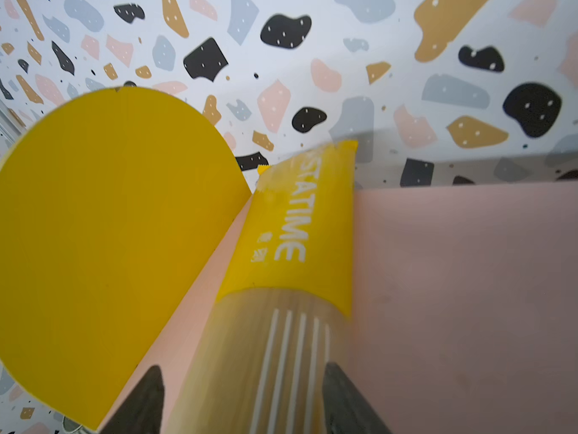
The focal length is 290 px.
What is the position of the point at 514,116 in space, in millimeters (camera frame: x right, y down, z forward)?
(168, -72, 251)

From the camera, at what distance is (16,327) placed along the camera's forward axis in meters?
0.113

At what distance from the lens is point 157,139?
0.581ft

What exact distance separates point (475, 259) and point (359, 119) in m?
0.174

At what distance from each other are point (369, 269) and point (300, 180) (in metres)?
0.073

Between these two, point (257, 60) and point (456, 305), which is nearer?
point (456, 305)

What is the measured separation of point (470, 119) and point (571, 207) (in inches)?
4.83

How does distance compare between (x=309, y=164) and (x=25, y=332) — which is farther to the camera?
(x=309, y=164)

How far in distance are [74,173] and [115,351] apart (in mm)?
98

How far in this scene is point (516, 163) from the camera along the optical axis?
0.273 metres

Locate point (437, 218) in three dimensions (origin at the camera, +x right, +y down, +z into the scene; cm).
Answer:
(8.3, 0.1, 18.2)

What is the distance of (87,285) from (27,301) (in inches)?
1.06

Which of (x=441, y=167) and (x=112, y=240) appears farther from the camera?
(x=441, y=167)

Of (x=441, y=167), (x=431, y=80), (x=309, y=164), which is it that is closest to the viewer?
(x=309, y=164)

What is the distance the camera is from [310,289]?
0.146 metres

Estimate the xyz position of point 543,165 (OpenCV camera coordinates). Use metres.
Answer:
(0.200, -0.039, 0.267)

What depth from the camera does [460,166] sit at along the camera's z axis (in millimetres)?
290

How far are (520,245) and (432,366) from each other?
0.238 ft

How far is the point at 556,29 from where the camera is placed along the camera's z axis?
212 millimetres

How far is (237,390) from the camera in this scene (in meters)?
0.114

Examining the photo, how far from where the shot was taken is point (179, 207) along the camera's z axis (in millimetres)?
192

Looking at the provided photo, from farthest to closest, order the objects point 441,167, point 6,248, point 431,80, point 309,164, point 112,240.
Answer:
point 441,167, point 431,80, point 309,164, point 112,240, point 6,248

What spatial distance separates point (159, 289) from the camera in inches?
6.99
